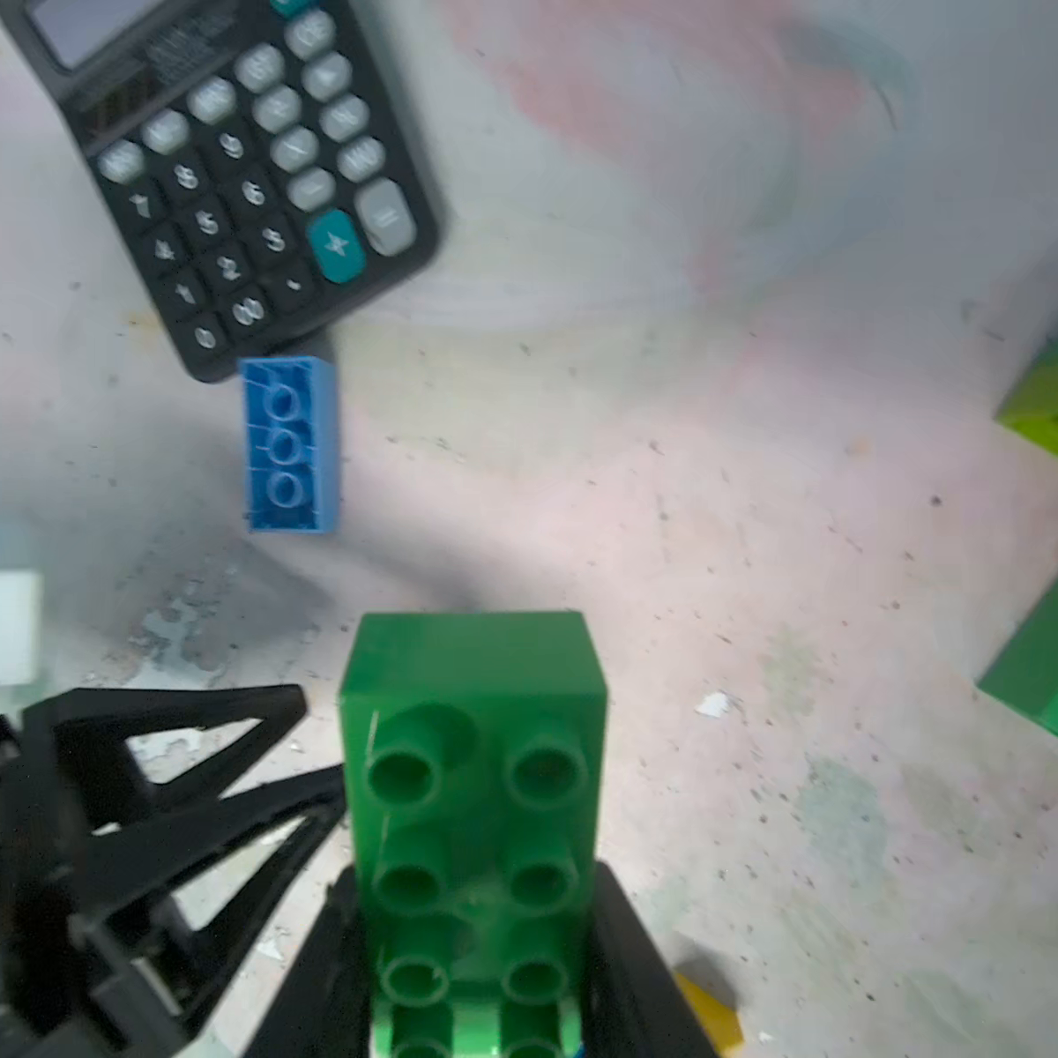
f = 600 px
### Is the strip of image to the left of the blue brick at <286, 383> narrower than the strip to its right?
yes

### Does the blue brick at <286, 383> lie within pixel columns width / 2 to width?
no

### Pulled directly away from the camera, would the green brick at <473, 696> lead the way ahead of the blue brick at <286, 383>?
no

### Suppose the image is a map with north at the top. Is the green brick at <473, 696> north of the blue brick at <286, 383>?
no

